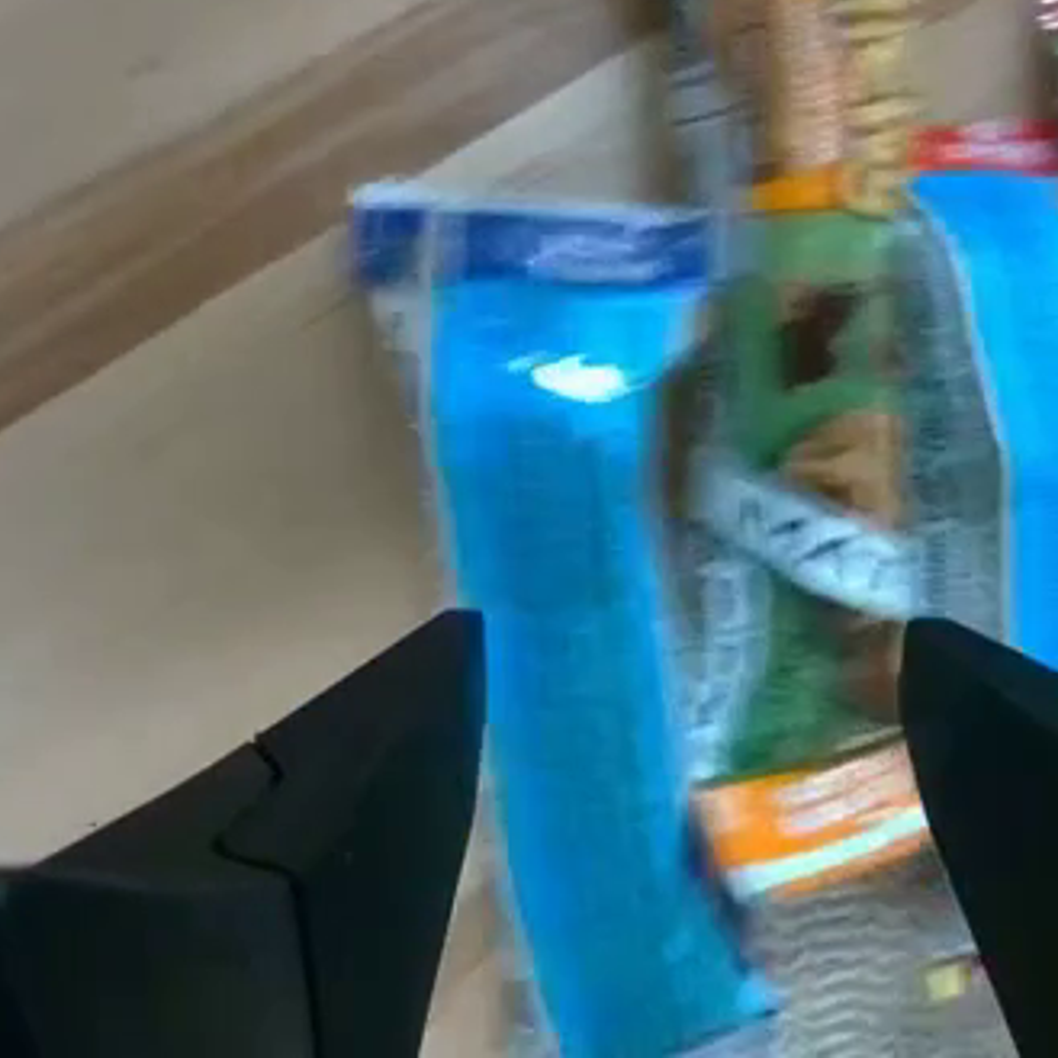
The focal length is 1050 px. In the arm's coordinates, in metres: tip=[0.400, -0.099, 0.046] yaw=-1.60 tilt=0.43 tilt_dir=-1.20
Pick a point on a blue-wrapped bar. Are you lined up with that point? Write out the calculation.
Blue-wrapped bar: pixel (564, 702)
Going straight down, the gripper lands at: (632, 612)
Offset right in the image ≈ -0.009 m
Offset up in the image ≈ -0.011 m
Image right, in the arm's axes = (cos(yaw), sin(yaw)) = (cos(-1.60), sin(-1.60)) = (-0.029, -1.000)
Image up, in the arm's axes = (-sin(yaw), cos(yaw)) = (1.000, -0.029)
Move = offset right × image right + offset up × image up = -0.009 × (-0.029, -1.000) + (-0.011) × (1.000, -0.029) = (-0.011, 0.009) m
Target = tip + move = (0.400, -0.099) + (-0.011, 0.009) = (0.389, -0.090) m
Distance to move = √((-0.011)² + 0.009²) = 0.014 m
Lined up (within 0.02 m)? 0.014 < 0.02, so yes
